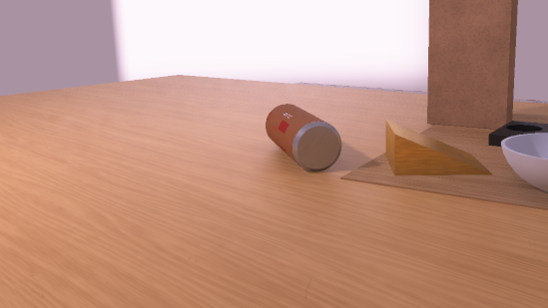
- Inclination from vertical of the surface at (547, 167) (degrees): 20
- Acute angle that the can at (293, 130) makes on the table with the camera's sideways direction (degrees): 77
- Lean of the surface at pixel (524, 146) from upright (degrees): 23
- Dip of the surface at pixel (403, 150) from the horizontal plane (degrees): 90
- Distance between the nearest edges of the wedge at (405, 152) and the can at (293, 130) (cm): 5.0
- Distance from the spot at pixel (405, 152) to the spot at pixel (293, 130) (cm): 11.5
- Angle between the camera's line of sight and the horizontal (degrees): 14
